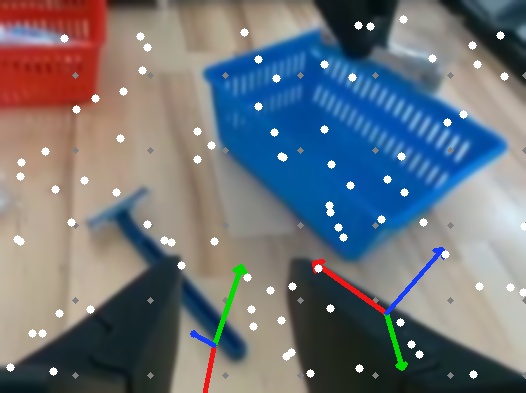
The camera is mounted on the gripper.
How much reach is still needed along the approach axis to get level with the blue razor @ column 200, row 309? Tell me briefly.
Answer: 10.9 centimetres or so.
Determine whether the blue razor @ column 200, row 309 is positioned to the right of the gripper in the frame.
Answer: Nope
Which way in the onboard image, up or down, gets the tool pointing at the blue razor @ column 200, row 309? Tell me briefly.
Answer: Down.
